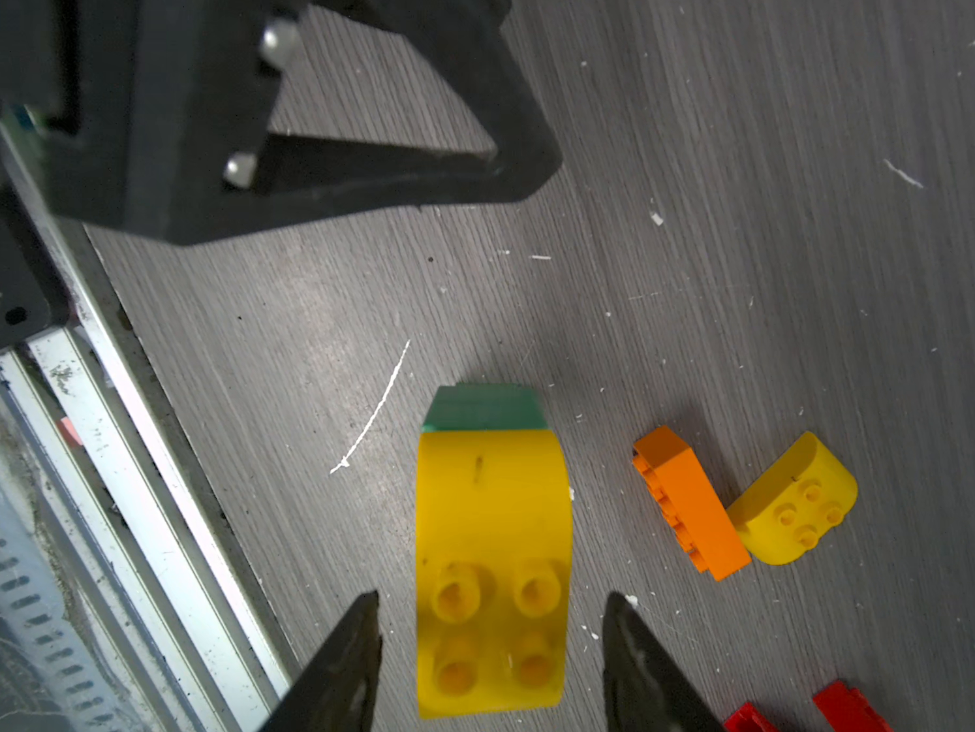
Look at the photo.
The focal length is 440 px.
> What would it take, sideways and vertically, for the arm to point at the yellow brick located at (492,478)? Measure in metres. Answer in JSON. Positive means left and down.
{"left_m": 0.002, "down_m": -0.027}
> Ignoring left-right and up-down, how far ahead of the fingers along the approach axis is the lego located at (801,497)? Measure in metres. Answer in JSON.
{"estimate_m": 0.100}
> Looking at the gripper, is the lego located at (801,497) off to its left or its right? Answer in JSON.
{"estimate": "right"}
